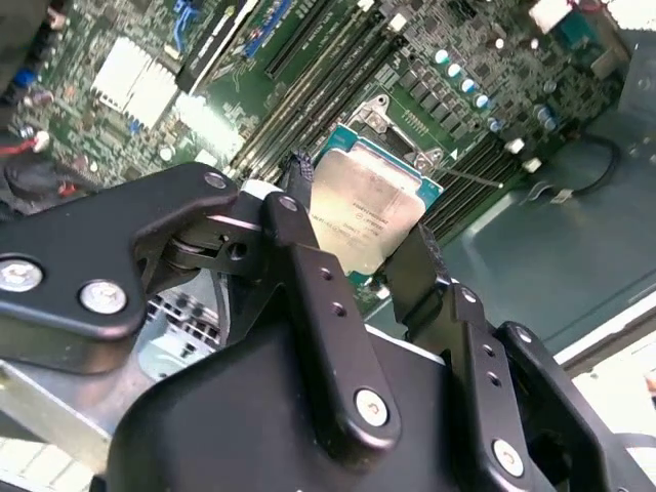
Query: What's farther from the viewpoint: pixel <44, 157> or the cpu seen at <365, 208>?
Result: Pixel <44, 157> is the more distant one.
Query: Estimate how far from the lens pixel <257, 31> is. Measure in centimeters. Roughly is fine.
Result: Around 24 cm.
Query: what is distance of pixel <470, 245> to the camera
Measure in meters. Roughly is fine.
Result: 0.31 m or so.
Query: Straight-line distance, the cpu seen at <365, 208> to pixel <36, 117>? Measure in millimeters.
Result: 267 mm
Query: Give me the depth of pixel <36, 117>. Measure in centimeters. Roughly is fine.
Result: About 28 cm.
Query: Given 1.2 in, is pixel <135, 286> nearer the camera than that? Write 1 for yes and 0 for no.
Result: 0
